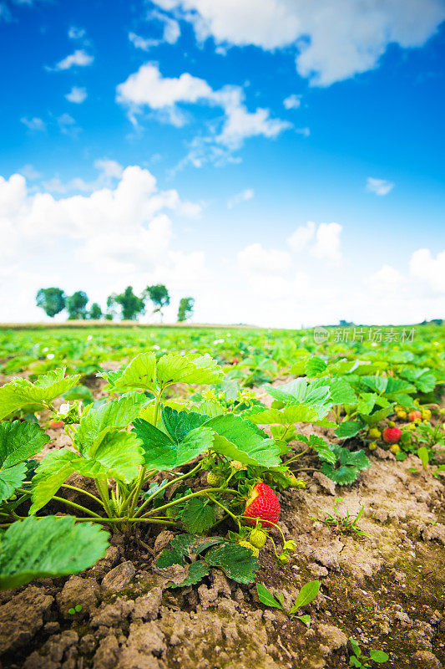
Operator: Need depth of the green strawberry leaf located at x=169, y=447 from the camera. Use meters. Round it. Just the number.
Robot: 0.33
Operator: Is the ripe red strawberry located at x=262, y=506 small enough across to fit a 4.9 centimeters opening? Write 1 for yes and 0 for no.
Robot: 1
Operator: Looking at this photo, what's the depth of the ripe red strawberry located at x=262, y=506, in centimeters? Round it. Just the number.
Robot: 39
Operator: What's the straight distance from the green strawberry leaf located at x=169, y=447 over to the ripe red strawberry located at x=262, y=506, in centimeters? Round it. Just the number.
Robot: 12
